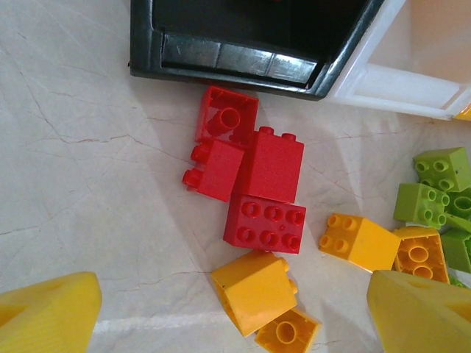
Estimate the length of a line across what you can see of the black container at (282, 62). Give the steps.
Real size ≈ 12.1 cm
Edge pixels: (130, 49), (353, 49)
Size in pixels = 353 - 130 = 223 px
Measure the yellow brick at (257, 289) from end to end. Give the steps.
Real size ≈ 4.1 cm
Edge pixels: (241, 258), (273, 319)
Size in pixels = √((273 - 241)² + (319 - 258)²) = 69 px
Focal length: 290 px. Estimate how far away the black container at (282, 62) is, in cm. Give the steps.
Distance = focal length · real size / size in pixels = 290 · 12.1 / 223 = 15.7 cm
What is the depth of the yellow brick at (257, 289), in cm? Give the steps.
Distance = focal length · real size / size in pixels = 290 · 4.1 / 69 = 17.2 cm
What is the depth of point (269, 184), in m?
0.170
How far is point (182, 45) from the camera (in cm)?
14.8
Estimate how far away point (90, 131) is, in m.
0.168
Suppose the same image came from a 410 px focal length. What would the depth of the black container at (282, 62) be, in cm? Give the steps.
Distance = focal length · real size / size in pixels = 410 · 12.1 / 223 = 22.2 cm
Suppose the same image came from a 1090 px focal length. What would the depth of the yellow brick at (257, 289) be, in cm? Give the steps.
Distance = focal length · real size / size in pixels = 1090 · 4.1 / 69 = 64.8 cm
